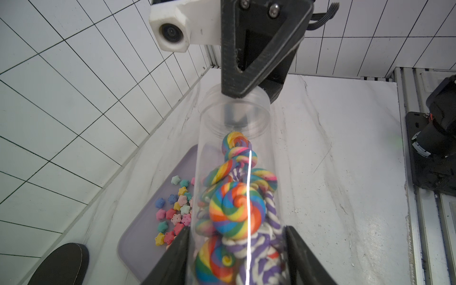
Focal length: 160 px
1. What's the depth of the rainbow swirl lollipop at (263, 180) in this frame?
8.0 centimeters
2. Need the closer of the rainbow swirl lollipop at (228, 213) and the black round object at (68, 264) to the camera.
the rainbow swirl lollipop
